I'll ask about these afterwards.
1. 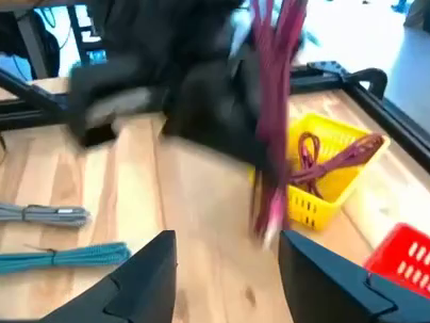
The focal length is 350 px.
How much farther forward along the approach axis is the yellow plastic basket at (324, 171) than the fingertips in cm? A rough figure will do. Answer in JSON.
{"estimate_cm": 28}
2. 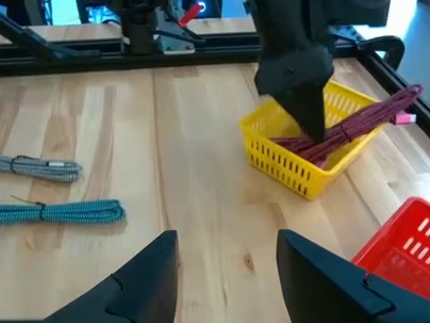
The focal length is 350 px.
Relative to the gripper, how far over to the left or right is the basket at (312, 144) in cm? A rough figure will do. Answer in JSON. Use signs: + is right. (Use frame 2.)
{"right_cm": 10}
